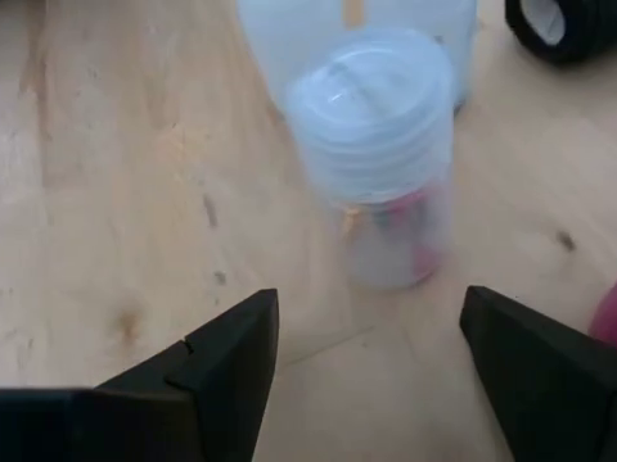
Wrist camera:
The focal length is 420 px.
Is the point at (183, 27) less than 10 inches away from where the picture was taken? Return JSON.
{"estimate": true}
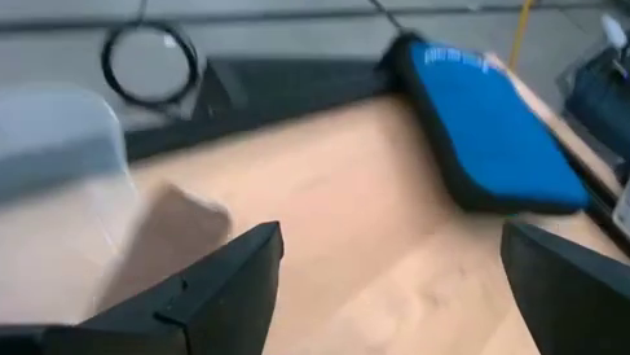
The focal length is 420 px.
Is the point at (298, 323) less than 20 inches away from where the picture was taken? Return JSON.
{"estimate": true}
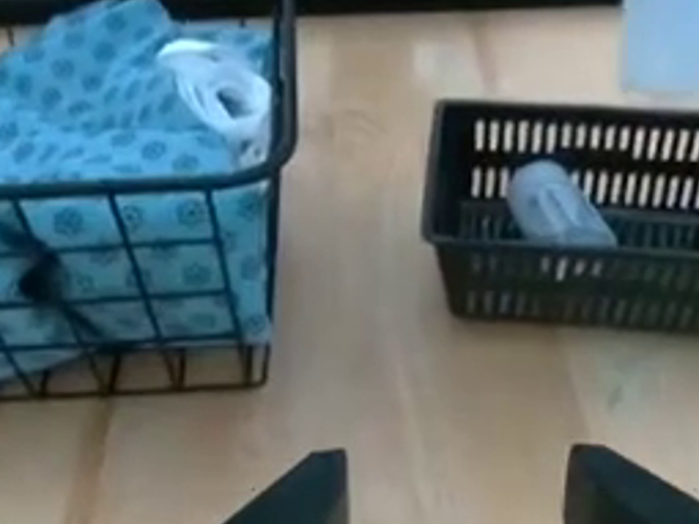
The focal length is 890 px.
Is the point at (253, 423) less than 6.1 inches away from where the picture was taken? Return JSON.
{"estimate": false}
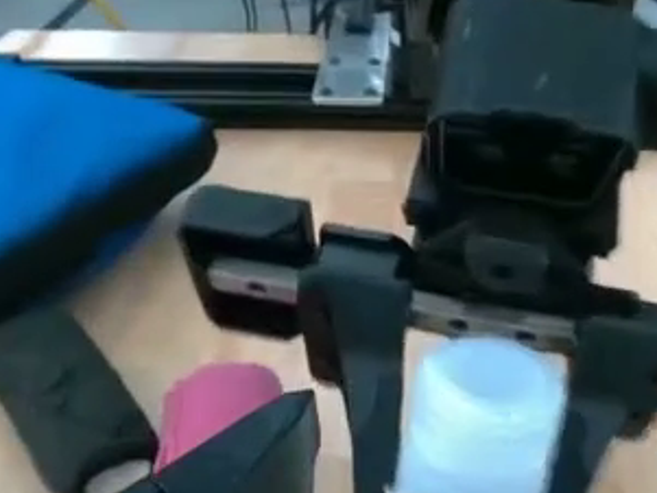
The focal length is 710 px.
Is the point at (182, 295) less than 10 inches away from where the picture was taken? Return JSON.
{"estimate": false}
